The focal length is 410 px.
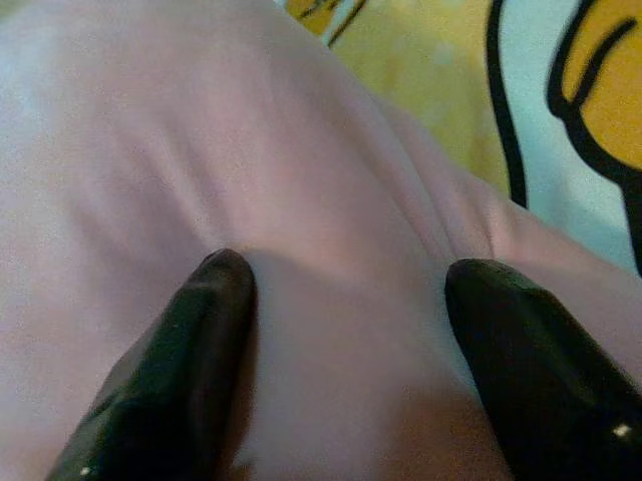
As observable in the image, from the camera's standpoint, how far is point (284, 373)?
8.4cm

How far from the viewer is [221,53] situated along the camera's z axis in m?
0.12

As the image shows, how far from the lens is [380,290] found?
94mm

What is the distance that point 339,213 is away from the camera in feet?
0.34

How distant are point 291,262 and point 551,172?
94 mm

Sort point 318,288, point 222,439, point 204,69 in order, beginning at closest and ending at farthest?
point 222,439 < point 318,288 < point 204,69

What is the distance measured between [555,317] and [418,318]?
0.03m

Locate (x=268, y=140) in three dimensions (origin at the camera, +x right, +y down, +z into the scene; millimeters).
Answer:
(-14, -26, 112)

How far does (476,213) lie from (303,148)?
0.06 meters

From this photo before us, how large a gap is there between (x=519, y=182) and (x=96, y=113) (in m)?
0.14

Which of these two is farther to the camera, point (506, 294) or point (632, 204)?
point (632, 204)

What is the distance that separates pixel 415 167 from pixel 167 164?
7.3 centimetres

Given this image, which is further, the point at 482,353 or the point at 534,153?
the point at 534,153

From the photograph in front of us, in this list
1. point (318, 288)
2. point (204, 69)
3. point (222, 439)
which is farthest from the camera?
point (204, 69)

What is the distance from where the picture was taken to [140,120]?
115 mm

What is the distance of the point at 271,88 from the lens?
118 millimetres

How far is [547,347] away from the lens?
66mm

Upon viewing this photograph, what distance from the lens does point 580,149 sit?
13.0 cm

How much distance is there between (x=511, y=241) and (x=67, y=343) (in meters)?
0.12

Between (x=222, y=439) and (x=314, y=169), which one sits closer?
(x=222, y=439)

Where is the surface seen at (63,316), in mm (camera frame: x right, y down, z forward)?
(-60, 19, 95)

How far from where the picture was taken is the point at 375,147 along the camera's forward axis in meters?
0.12

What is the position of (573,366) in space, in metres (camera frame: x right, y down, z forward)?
(0.040, 0.020, 0.062)
